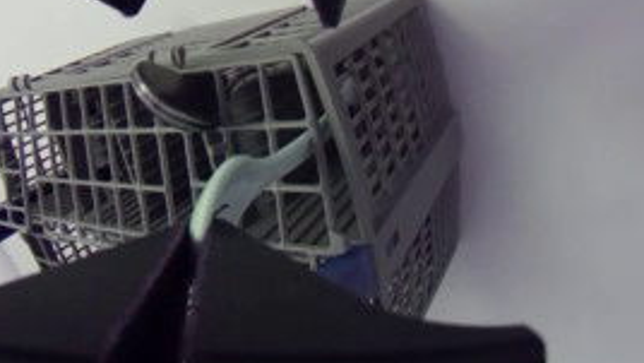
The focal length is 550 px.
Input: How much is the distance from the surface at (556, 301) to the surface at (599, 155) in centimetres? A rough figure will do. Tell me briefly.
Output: 9 centimetres
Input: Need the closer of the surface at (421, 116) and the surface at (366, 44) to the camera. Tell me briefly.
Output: Should be the surface at (366, 44).
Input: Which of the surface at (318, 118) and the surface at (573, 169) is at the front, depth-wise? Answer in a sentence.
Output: The nearer one is the surface at (318, 118).
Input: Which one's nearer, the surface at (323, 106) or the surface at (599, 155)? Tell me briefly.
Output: Going with the surface at (323, 106).
